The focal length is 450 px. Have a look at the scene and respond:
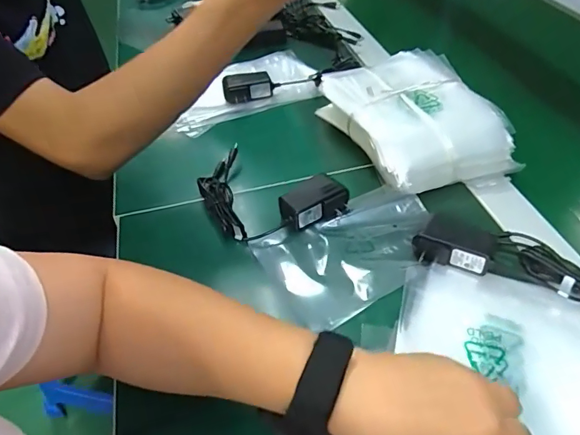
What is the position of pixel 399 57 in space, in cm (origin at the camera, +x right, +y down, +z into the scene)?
(15.5, -22.6, 63.1)

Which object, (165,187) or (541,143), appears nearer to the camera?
(165,187)

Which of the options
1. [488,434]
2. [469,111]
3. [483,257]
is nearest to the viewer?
[488,434]

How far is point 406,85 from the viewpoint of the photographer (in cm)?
55.3

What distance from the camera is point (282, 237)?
0.486 meters

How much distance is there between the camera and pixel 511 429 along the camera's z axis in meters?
0.249

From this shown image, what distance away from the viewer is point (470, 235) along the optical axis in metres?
0.456

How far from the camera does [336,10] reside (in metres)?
0.906

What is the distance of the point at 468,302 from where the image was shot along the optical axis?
1.298 ft

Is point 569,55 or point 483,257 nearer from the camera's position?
point 483,257

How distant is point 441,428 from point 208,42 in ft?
1.214

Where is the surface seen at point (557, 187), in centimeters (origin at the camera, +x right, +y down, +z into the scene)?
(61.1, -6.9, 102.2)

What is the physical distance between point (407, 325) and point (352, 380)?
0.133m

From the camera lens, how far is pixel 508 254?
0.448 meters

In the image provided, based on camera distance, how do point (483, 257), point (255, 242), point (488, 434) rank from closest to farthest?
point (488, 434), point (483, 257), point (255, 242)

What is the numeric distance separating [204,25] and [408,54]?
1.086 feet

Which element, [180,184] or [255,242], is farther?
[180,184]

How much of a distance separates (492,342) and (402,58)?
1.382ft

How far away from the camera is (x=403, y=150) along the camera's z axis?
512 mm

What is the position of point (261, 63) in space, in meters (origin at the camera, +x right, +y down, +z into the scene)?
(-0.048, -0.259, 0.752)

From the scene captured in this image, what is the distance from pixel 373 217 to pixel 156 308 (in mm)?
267

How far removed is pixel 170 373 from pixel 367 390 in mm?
143

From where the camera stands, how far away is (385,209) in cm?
49.5
